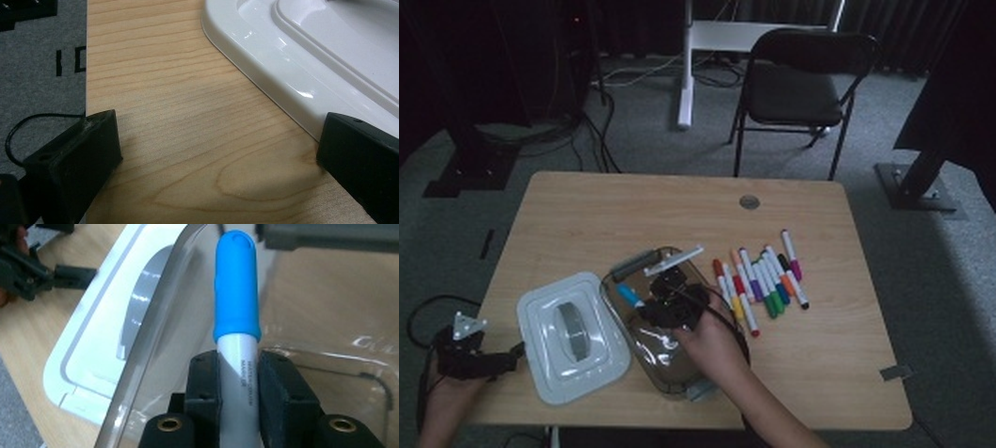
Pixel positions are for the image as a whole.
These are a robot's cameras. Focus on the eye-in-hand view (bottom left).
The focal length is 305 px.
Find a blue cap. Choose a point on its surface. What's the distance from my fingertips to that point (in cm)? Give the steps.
Where the fingertips would meet: pixel (232, 381), depth ≈ 11.2 cm
Blue cap: pixel (236, 286), depth ≈ 11.8 cm
Forward = object depth − fingertip depth = 11.8 − 11.2 = 0.6 cm
Right of the fingertips ≈ 0.2 cm
Down from the fingertips ≈ -3.6 cm
Distance = √(forward² + right² + down²) = √(0.6² + 0.2² + (-3.6)²) = 3.7 cm
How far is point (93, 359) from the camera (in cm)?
28.4
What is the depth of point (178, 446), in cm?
6.5
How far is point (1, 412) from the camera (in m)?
1.054
